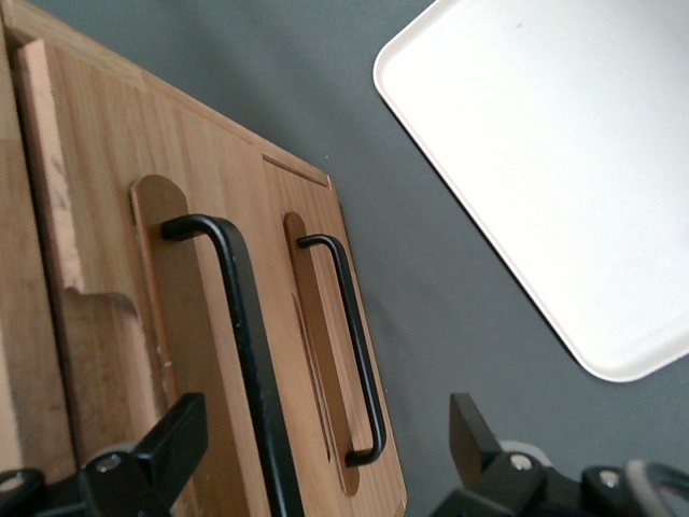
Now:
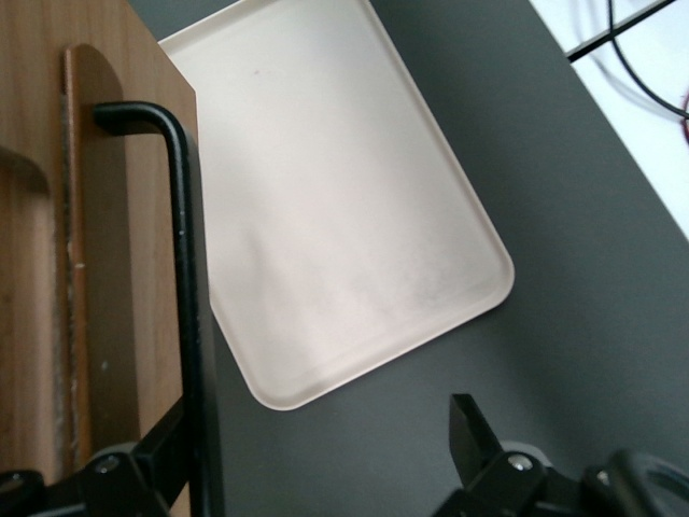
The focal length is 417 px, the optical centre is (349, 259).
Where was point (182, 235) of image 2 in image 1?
moved
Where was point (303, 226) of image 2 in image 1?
[607, 181]
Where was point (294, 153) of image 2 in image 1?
[582, 103]
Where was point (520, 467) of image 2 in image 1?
on the gripper
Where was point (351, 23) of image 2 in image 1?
out of view
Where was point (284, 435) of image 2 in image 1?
[623, 409]
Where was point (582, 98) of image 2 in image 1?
out of view
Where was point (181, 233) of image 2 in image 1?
moved
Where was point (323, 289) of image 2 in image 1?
[645, 246]
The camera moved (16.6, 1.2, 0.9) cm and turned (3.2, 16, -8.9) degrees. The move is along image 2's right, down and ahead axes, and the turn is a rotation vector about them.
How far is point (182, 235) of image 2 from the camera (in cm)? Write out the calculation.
In image 1: it moved, so can't triangulate
Depth ≈ 13.1 cm
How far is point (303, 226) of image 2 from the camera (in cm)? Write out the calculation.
In image 1: (607, 181)
Lens distortion: small
Without the rotation = (607, 181) rotated by (-3.2, -16, 8.9) degrees = (472, 240)
Parallax in x = 472 - 303 = 169 px
Pixels from centre = 472 - 349 = 123 px
Depth = (focal length * move right - pixels from centre * move ahead) / parallax = (417 * 16.6 - 123 * 0.9) / 169 = (6922.2 - 110.7) / 169 = 6811.5 / 169 = 40.3 cm
